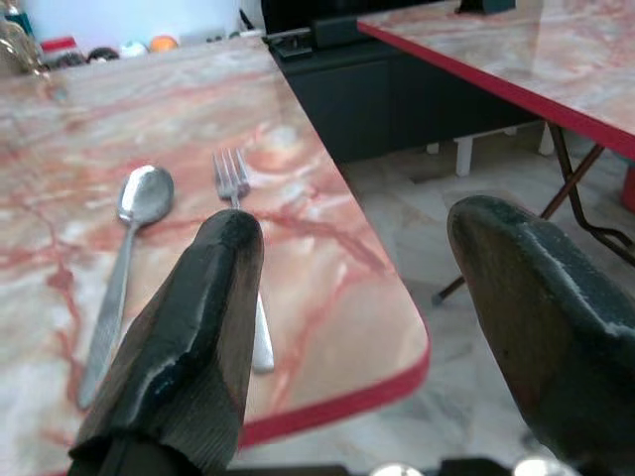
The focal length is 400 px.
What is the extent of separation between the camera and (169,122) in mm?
452

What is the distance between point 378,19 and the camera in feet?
2.650

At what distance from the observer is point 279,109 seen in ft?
1.426

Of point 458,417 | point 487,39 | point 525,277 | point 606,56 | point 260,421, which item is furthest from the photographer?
point 458,417

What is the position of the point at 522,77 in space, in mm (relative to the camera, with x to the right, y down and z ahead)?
(215, -160, 405)

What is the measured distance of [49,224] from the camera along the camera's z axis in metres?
0.294

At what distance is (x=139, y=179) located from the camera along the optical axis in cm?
28.6

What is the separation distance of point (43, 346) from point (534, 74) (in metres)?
0.473

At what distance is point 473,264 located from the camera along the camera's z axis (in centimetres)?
9.2

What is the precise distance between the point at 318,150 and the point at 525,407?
28.2 centimetres

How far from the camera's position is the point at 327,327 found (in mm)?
182

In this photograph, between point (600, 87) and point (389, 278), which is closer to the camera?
point (389, 278)

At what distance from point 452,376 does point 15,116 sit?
3.225 ft

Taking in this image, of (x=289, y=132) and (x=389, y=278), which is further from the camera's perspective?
(x=289, y=132)

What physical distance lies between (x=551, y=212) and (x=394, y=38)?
2.084 ft

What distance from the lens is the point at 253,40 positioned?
2.624ft

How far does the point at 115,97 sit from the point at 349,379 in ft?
1.899

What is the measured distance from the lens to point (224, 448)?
6.7cm

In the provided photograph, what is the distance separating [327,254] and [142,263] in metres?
0.112

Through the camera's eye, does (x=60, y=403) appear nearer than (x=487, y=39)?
Yes

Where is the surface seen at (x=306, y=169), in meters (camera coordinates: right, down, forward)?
(-0.006, -0.050, 0.309)

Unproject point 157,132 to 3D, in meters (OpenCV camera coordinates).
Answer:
(-0.168, -0.109, 0.428)

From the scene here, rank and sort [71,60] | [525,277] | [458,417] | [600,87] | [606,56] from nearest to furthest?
[525,277], [600,87], [606,56], [458,417], [71,60]
